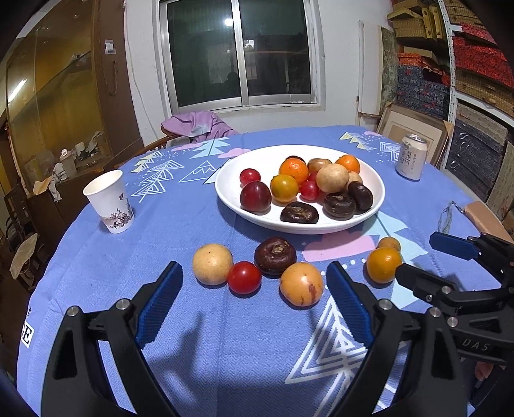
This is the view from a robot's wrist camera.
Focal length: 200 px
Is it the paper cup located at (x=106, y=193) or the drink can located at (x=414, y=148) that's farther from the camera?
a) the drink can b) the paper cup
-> a
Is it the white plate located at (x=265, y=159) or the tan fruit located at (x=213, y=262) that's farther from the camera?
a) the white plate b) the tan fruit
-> a
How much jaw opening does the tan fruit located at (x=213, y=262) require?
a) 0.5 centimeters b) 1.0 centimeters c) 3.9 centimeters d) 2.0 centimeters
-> c
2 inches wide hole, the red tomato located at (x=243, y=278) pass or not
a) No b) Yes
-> b
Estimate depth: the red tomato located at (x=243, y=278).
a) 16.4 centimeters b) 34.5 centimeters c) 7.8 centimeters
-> a
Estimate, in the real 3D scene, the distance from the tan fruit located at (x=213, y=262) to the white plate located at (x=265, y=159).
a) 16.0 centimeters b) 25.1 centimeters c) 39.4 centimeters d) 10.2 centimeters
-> b
